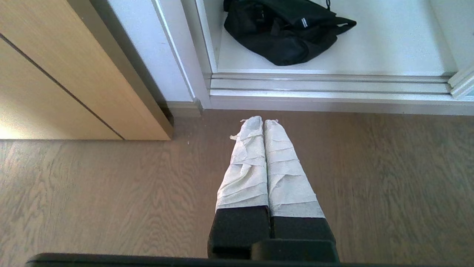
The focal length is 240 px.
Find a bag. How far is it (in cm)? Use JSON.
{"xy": [284, 33], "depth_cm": 72.3}
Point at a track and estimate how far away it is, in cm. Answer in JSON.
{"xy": [325, 83], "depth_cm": 76.5}
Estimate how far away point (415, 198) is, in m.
0.678
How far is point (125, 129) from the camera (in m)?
0.704
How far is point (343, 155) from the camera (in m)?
0.740
